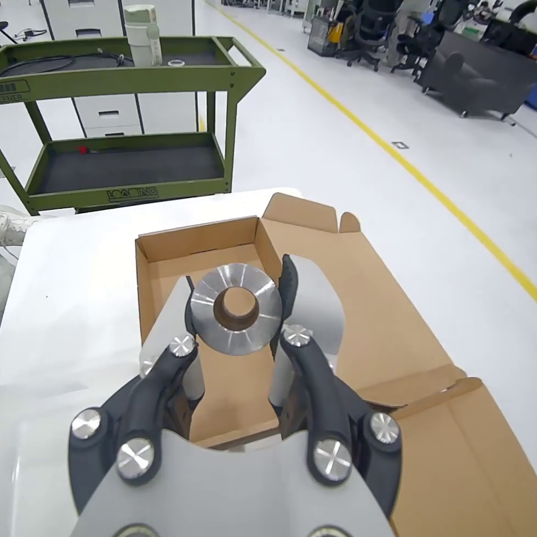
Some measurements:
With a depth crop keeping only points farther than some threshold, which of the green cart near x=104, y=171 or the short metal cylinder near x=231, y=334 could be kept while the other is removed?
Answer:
the green cart
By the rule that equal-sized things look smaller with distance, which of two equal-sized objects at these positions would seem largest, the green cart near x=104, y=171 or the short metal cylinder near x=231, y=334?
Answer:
the short metal cylinder
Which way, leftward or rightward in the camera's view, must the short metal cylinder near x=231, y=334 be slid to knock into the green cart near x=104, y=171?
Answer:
leftward
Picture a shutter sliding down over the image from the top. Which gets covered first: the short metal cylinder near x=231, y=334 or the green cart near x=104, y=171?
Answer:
the green cart
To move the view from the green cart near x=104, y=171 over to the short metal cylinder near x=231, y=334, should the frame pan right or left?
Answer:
right
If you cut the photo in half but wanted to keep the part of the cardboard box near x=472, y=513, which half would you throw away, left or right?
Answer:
left
